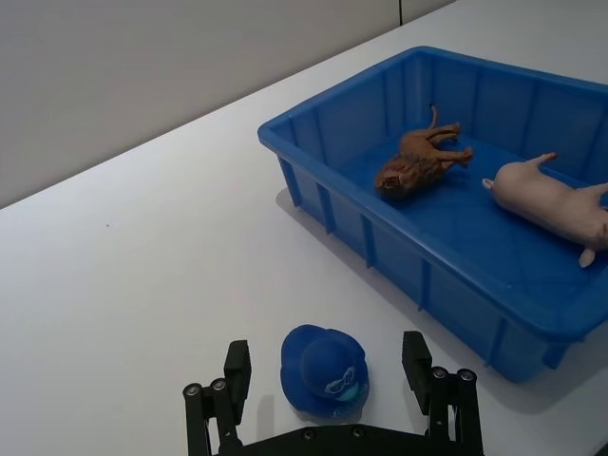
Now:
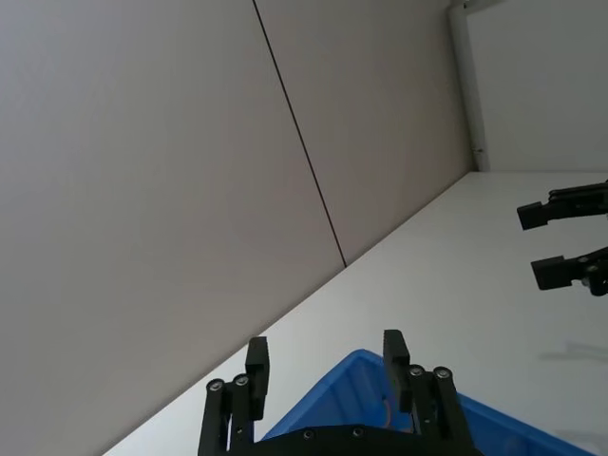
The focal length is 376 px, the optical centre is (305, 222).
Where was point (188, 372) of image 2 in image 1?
[218, 91]
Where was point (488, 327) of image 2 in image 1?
[563, 73]
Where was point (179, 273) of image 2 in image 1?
out of view
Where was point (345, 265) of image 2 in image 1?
[401, 23]
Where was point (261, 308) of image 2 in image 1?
[302, 43]
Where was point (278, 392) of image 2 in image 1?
hidden
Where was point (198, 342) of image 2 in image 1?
[231, 59]
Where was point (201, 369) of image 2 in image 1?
[232, 91]
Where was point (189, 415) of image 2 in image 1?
[217, 124]
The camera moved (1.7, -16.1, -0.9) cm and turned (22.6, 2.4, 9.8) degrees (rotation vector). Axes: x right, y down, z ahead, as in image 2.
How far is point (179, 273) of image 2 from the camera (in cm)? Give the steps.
Same point in image 1: out of view, so can't triangulate
Estimated depth ≈ 50.2 cm
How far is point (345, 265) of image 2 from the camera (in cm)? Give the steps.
Same point in image 1: (401, 23)
Lens distortion: small
With the camera's turn undone = (401, 23) rotated by (-22.6, -2.4, -9.8) degrees = (355, 177)
Disparity in y = 177 - 265 = -88 px
Pixels from centre = 177 - 222 = -45 px
Depth = (focal length * move down - pixels from centre * move ahead) / disparity = (376 * (-16.1) - (-45) * (-0.9)) / (-88) = (-6053.6 - 40.5) / (-88) = -6094.1 / (-88) = 69.3 cm
